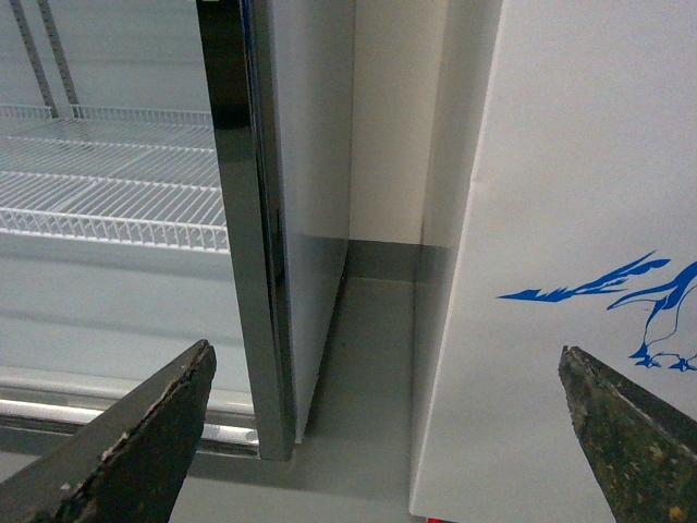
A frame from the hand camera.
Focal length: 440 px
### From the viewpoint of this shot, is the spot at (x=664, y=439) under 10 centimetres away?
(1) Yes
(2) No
1

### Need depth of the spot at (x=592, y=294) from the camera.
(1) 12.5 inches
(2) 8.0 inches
1

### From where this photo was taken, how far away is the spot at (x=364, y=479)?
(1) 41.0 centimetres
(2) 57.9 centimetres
2

